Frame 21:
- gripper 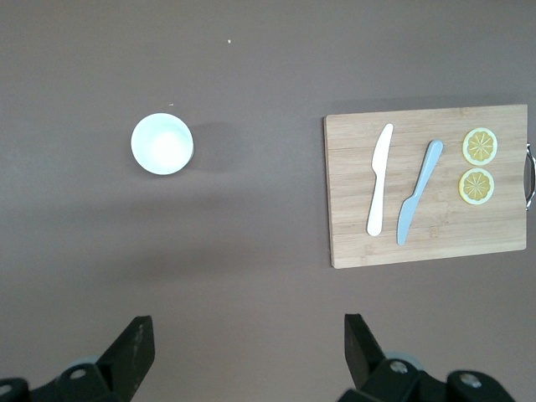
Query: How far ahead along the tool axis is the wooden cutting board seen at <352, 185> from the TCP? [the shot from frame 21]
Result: 13.5 inches
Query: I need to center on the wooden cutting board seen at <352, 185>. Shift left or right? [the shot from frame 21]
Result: right
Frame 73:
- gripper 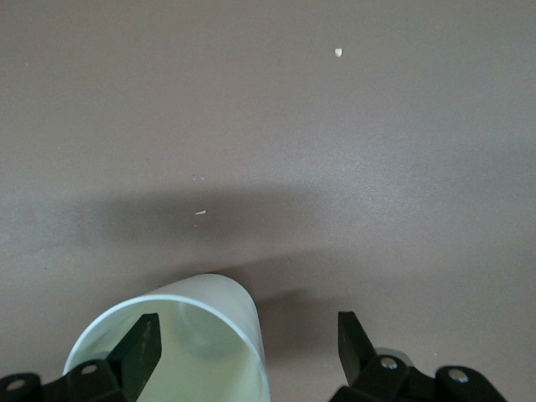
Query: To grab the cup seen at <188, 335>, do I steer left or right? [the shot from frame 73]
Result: left
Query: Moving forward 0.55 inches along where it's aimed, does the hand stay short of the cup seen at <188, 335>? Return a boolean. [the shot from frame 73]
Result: true
